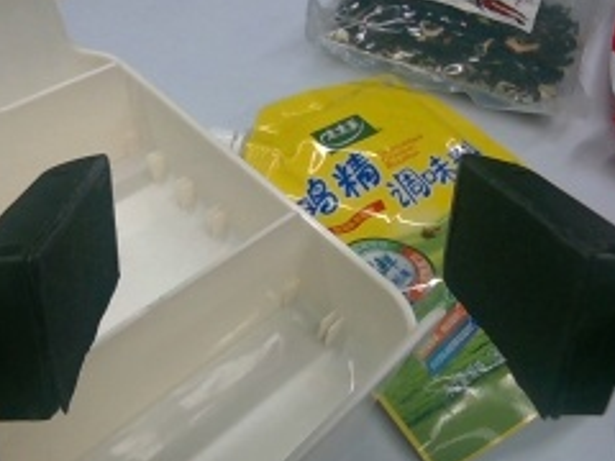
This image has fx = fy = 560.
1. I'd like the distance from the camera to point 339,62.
Maybe 37.9 cm.
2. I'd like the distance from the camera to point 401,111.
Maybe 31.9 cm.
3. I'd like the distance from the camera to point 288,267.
Maybe 22.5 cm.
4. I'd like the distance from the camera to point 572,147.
Maybe 34.3 cm.
